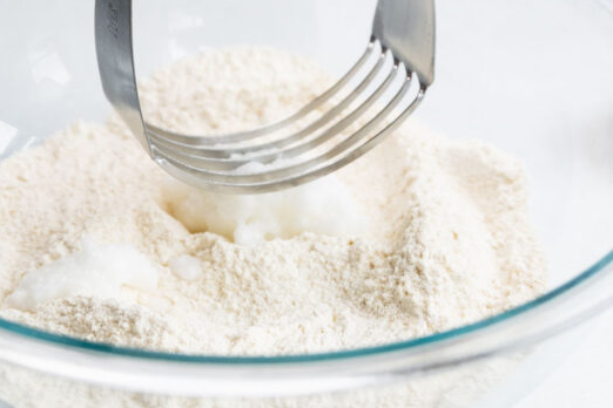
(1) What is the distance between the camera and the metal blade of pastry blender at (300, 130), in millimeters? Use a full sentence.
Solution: The distance between the lens and the metal blade of pastry blender at (300, 130) is 638 millimeters.
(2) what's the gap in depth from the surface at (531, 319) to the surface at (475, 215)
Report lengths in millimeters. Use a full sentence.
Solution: Taking the surface at (531, 319) as the reference, the surface at (475, 215) is farther away by 125 millimeters.
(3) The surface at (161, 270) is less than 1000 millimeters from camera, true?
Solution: Yes.
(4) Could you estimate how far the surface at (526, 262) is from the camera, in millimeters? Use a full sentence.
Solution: The surface at (526, 262) appears at a camera distance of 587 millimeters.
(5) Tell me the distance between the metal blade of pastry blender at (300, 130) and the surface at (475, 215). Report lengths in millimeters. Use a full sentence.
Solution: In the real scene, the metal blade of pastry blender at (300, 130) and the surface at (475, 215) are separated by 68 millimeters, point to point.
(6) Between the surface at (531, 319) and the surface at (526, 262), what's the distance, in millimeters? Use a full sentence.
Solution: Between the surface at (531, 319) and the surface at (526, 262), the distance is 97 millimeters.
